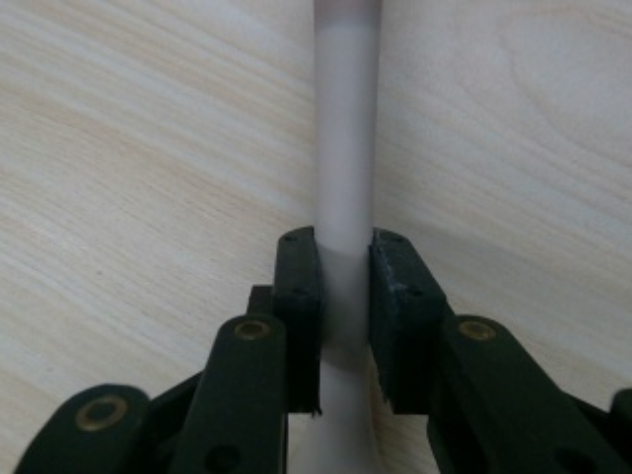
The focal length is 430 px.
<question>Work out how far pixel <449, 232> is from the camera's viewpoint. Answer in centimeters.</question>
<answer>Roughly 11.6 centimeters.</answer>
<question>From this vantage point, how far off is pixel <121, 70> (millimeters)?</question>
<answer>The depth is 125 millimeters.</answer>
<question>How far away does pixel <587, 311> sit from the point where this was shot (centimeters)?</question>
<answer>Somewhere near 11.3 centimeters.</answer>
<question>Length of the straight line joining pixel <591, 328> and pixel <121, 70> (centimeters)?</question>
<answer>My estimate is 14.9 centimeters.</answer>
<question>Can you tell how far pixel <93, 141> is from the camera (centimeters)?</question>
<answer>It's 12.6 centimeters away.</answer>
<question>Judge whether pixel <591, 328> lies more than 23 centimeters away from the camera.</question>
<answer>no</answer>
